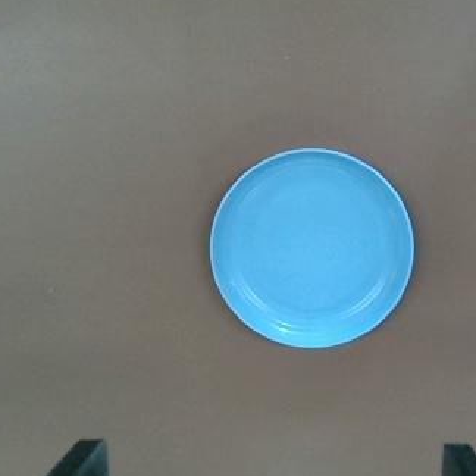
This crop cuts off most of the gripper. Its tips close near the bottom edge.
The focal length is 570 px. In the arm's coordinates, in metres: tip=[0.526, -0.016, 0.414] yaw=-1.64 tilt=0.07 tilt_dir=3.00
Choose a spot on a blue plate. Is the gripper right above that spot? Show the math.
Blue plate: pixel (312, 249)
Going straight down, the gripper lands at: (305, 233)
Gap right in the picture ≈ 0.006 m
Gap up in the picture ≈ -0.017 m
Picture right, in the arm's axes = (cos(yaw), sin(yaw)) = (cos(-1.64), sin(-1.64)) = (-0.069, -0.998)
Picture up, in the arm's axes = (-sin(yaw), cos(yaw)) = (0.998, -0.069)
Move = gap right × picture right + gap up × picture up = 0.006 × (-0.069, -0.998) + (-0.017) × (0.998, -0.069) = (-0.017, -0.005) m
Target = tip + move = (0.526, -0.016) + (-0.017, -0.005) = (0.509, -0.021) m
Length of the move = √((-0.017)² + (-0.005)²) = 0.018 m
Lined up (within 0.02 m)? 0.018 < 0.02, so yes
